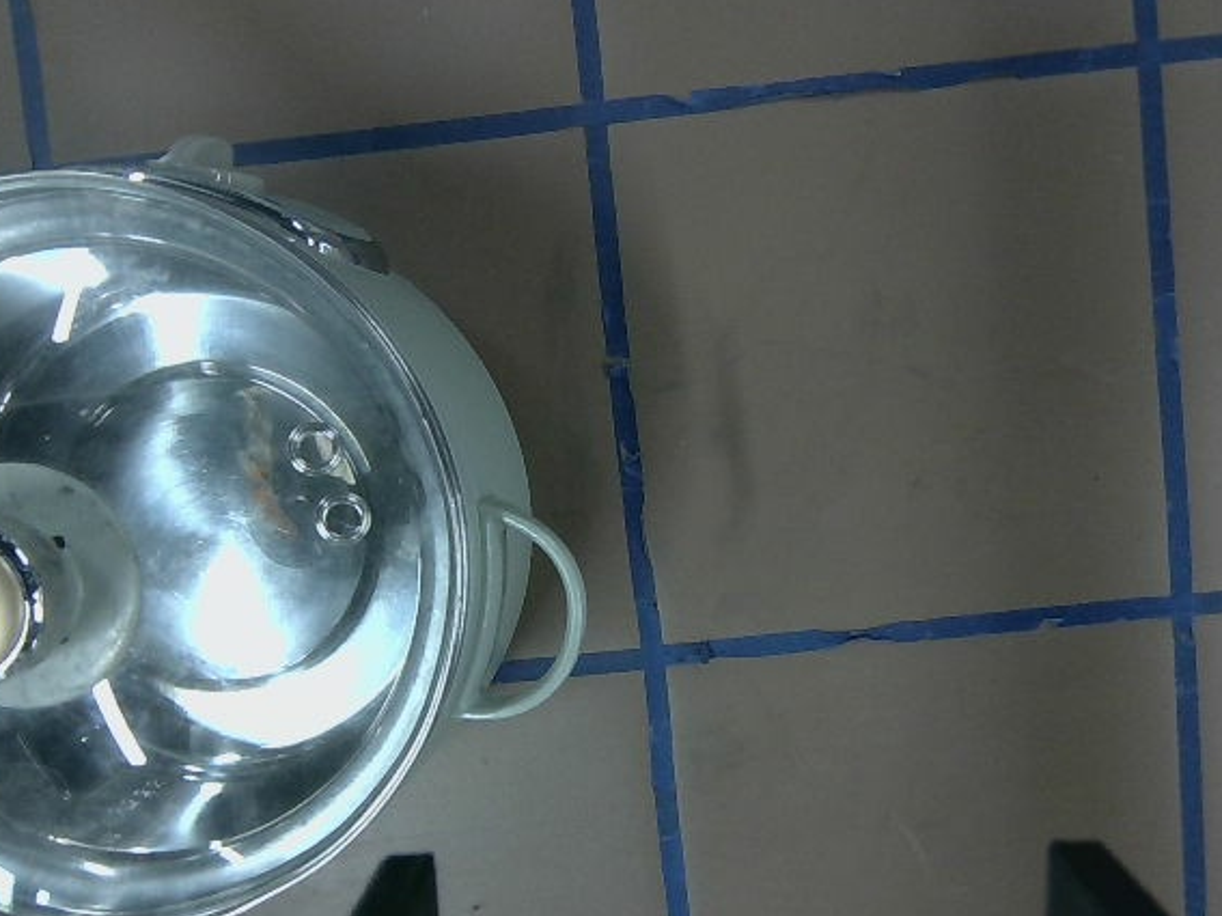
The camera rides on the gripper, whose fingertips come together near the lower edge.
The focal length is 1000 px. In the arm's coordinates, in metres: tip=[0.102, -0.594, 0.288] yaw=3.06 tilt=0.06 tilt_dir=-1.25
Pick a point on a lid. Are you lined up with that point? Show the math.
Lid: at (186, 550)
Spot straight below the gripper: (707, 613)
Error right in the image ≈ -0.211 m
Error up in the image ≈ 0.034 m
Image right, in the arm's axes = (cos(yaw), sin(yaw)) = (cos(3.06), sin(3.06)) = (-0.997, 0.082)
Image up, in the arm's axes = (-sin(yaw), cos(yaw)) = (-0.082, -0.997)
Move = error right × image right + error up × image up = -0.211 × (-0.997, 0.082) + 0.034 × (-0.082, -0.997) = (0.208, -0.051) m
New position = tip + move = (0.102, -0.594) + (0.208, -0.051) = (0.310, -0.645) m
Length of the move = √(0.208² + (-0.051)²) = 0.214 m
Lined up (within 0.02 m)? 0.214 ≥ 0.02, so no
